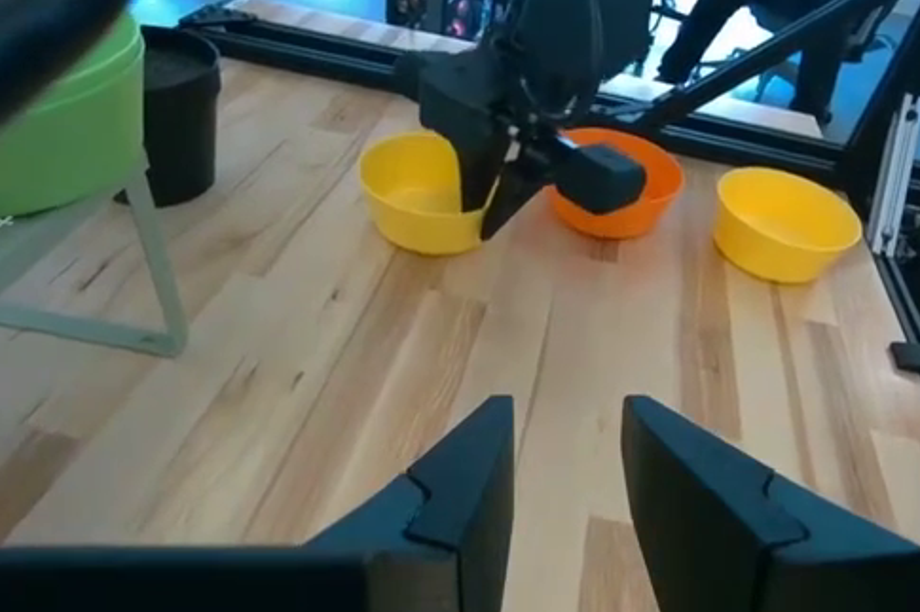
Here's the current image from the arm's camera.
How far off are the gripper fingertips from the green bowl near (59, 156)? Tell me briefly.
=> 22.2 cm away.
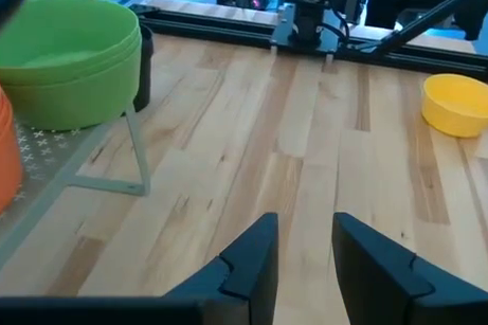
How far off are the gripper fingertips from the green bowl near (77, 104)? Tell me briefly.
=> 19.7 cm away.
